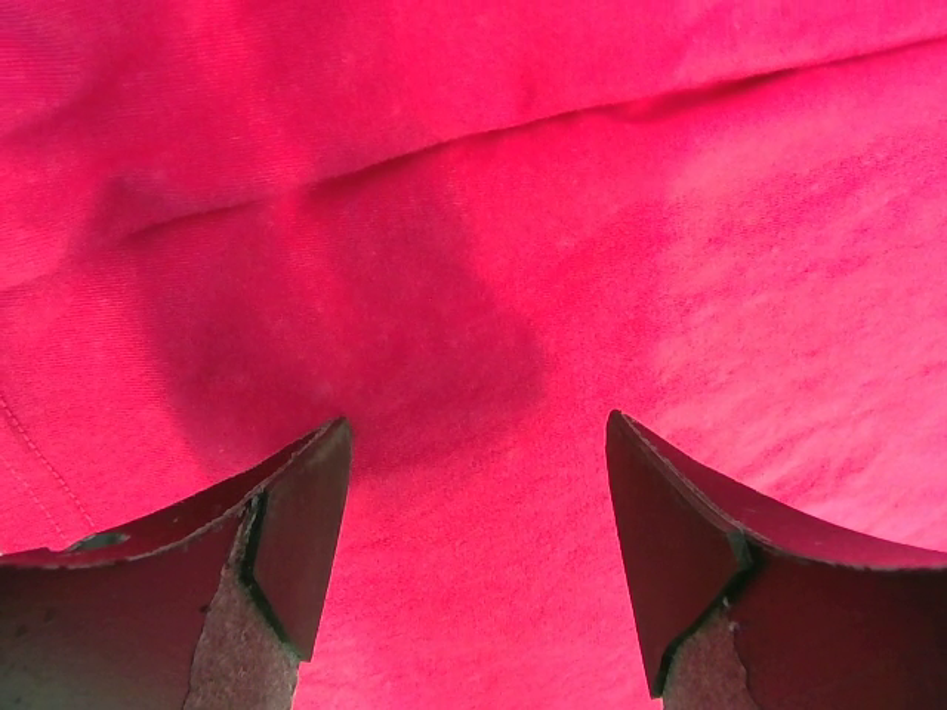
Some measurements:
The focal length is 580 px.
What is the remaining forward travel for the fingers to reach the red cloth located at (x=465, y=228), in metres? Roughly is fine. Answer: about 0.03 metres
